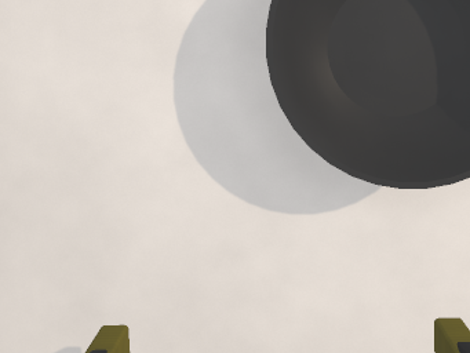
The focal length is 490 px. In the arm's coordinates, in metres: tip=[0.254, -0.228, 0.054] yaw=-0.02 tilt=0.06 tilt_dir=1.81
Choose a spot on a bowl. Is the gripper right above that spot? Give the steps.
Bowl: at (414, 40)
Where the gripper would land: (281, 223)
Error right in the picture ≈ 0.069 m
Error up in the picture ≈ 0.093 m
Picture right, in the arm's axes = (cos(yaw), sin(yaw)) = (cos(-0.02), sin(-0.02)) = (1.000, -0.020)
Picture up, in the arm's axes = (-sin(yaw), cos(yaw)) = (0.020, 1.000)
Move = error right × picture right + error up × picture up = 0.069 × (1.000, -0.020) + 0.093 × (0.020, 1.000) = (0.071, 0.092) m
Goal = tip + move = (0.254, -0.228) + (0.071, 0.092) = (0.325, -0.136) m
Length of the move = √(0.071² + 0.092²) = 0.116 m
Lined up (within 0.02 m)? 0.116 ≥ 0.02, so no
